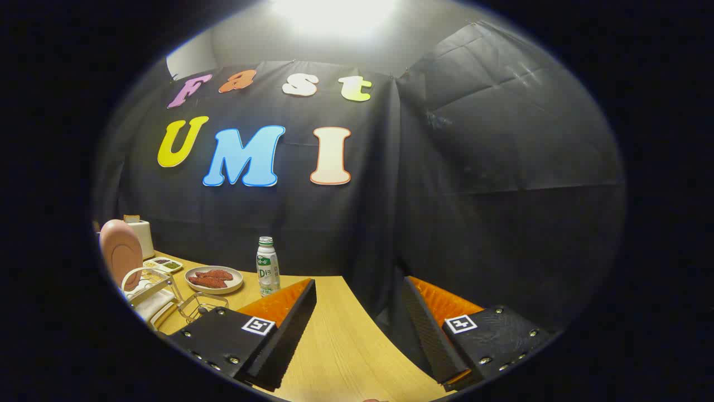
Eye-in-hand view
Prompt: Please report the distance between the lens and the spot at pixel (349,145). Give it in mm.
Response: 760 mm from the camera.

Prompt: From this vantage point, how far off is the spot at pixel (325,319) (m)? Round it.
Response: Depth: 0.32 m.

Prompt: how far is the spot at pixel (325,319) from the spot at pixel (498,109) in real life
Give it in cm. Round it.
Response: Estimated: 78 cm.

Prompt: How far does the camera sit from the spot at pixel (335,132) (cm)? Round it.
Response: It's about 74 cm away.

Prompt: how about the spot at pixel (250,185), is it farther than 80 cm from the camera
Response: no

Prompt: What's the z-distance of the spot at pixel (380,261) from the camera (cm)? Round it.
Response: Roughly 75 cm from the viewpoint.

